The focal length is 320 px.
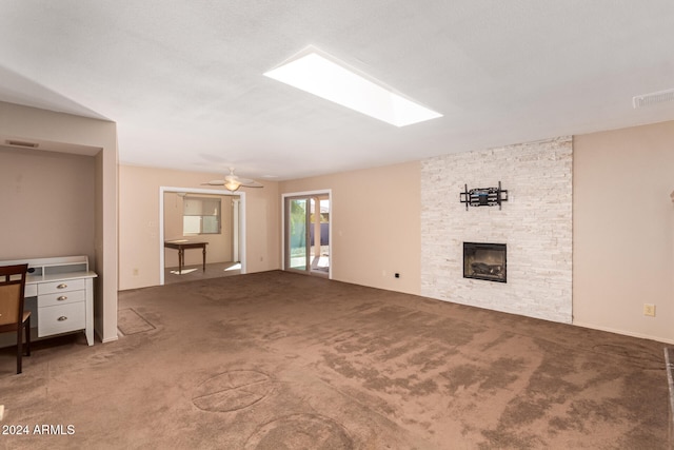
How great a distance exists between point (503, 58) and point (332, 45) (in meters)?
1.21

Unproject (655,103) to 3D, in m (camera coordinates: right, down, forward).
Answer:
(3.03, -1.15, 3.04)

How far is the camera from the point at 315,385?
269 centimetres

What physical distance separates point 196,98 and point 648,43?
134 inches

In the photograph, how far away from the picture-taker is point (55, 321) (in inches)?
133

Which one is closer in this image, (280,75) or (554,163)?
(280,75)

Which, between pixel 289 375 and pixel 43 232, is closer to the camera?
pixel 289 375

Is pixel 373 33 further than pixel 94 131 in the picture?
No

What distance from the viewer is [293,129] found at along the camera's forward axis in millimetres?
3916

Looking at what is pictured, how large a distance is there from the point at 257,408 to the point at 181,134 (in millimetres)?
3454

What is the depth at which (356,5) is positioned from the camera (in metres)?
1.67

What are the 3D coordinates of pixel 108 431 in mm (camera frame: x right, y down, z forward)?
(-1484, 1344, 2082)

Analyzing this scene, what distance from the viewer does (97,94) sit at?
2.86m

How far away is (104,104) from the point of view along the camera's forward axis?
3.12m

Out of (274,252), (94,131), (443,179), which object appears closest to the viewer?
(94,131)

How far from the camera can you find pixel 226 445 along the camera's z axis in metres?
1.95

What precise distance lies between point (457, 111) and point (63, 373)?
4.50 meters

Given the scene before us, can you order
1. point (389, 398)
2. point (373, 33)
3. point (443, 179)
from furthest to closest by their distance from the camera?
point (443, 179) → point (389, 398) → point (373, 33)

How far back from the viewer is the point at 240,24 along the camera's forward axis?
1.83 metres

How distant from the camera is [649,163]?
3746 millimetres

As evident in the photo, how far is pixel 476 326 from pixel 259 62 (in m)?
3.99

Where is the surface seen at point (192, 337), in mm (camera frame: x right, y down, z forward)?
(-1708, 1329, 3771)

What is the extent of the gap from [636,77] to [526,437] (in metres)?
2.79
